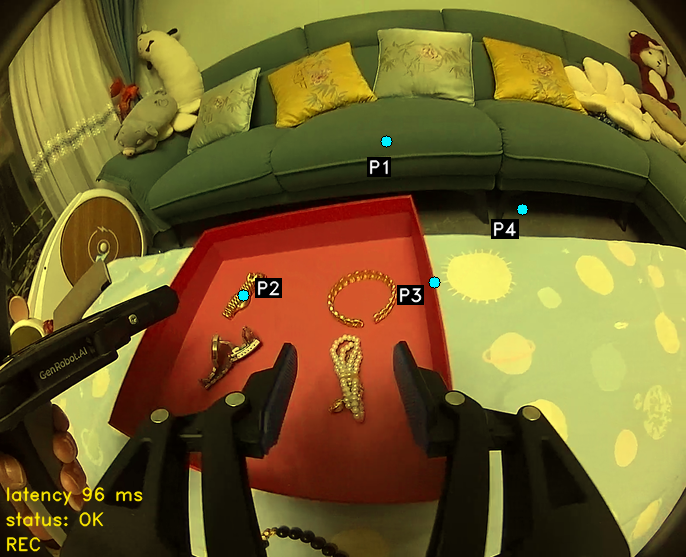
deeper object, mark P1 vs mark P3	mark P1
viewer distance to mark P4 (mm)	840
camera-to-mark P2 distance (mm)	253
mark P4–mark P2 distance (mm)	1031
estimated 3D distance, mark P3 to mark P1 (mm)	629
